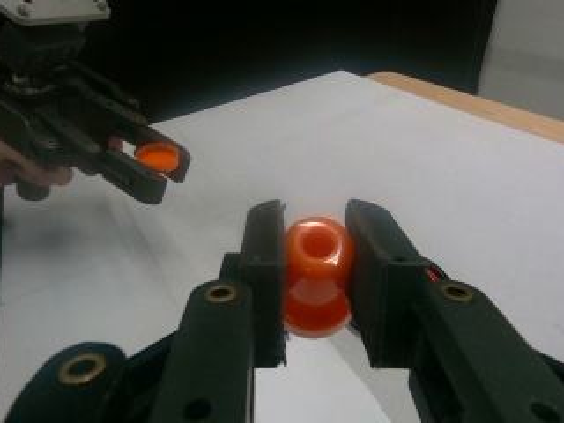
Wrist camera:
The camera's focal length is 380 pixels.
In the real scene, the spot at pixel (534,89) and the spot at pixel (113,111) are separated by 68 inches, point to point.
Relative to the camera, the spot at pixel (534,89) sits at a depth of 59 inches.
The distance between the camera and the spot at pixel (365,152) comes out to 16 inches.
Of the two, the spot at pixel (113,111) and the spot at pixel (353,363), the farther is the spot at pixel (113,111).
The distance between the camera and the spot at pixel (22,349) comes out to 9 inches.
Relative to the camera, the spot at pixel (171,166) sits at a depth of 10 inches.
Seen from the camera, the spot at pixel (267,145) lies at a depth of 17 inches.
